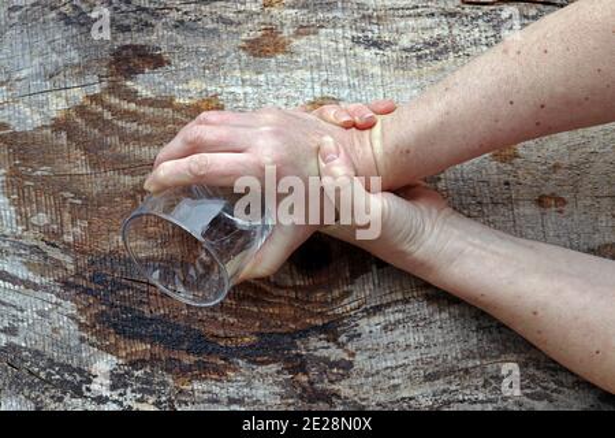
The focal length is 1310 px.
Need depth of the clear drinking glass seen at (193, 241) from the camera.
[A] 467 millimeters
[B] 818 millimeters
B
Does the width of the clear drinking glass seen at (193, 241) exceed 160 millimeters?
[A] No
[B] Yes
A
